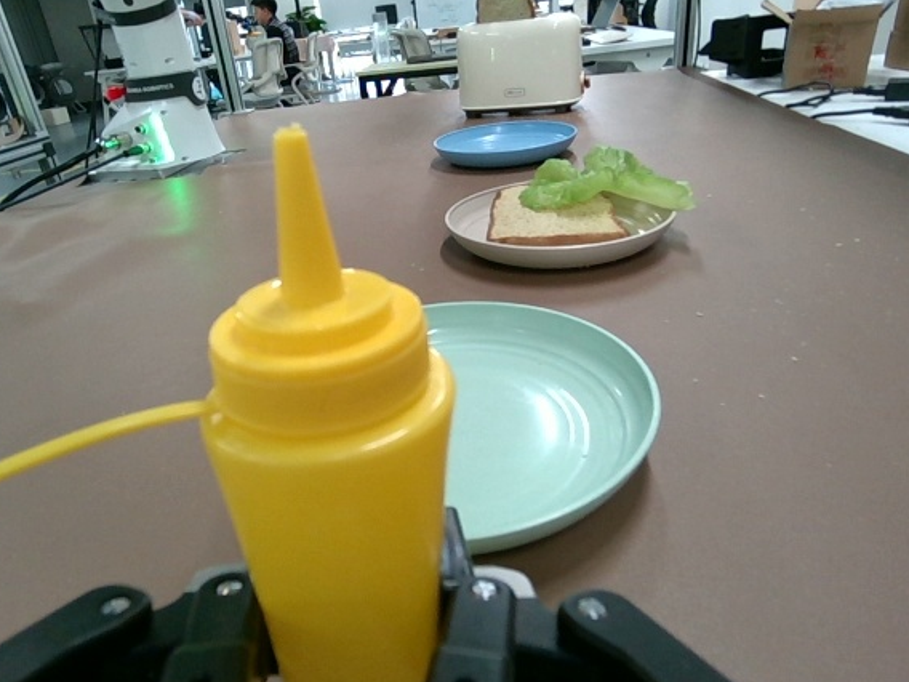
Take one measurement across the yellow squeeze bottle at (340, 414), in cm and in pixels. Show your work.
True size ≈ 3.5 cm
Endpoints: (211, 405), (448, 422)
Size in the image = √((448 − 211)² + (422 − 405)²) = 238 px
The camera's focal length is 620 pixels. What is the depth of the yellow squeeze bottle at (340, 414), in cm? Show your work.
Distance = focal length × true size ÷ size in the image = 620 × 3.5 ÷ 238 = 9.1 cm
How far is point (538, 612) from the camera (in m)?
0.117
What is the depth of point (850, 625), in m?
0.202
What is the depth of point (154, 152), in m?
1.013
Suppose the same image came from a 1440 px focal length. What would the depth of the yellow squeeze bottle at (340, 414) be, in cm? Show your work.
Distance = focal length × true size ÷ size in the image = 1440 × 3.5 ÷ 238 = 21.2 cm
